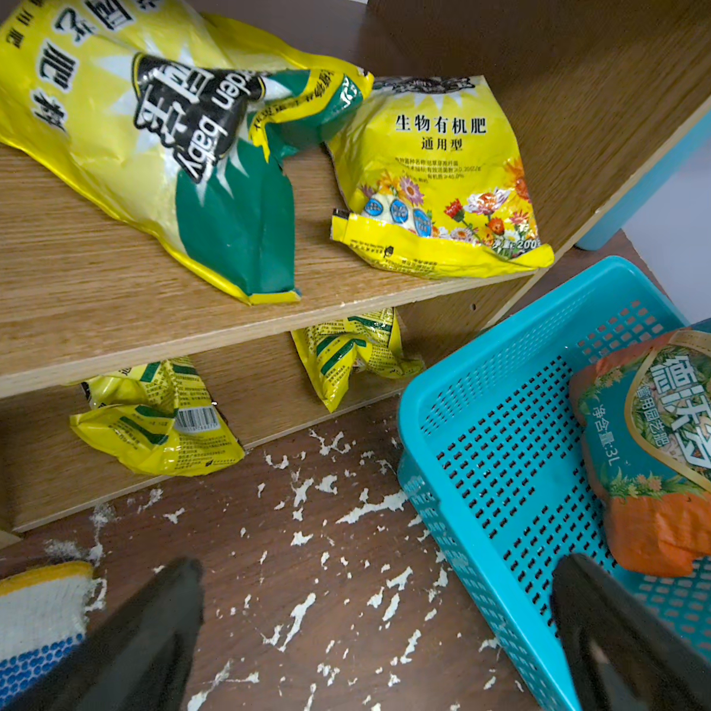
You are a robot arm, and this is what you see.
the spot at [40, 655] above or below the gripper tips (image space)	below
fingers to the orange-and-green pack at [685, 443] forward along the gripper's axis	0.181 m
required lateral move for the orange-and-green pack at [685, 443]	right
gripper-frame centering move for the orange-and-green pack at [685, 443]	right 0.243 m / down 0.110 m
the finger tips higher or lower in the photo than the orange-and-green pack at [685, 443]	lower
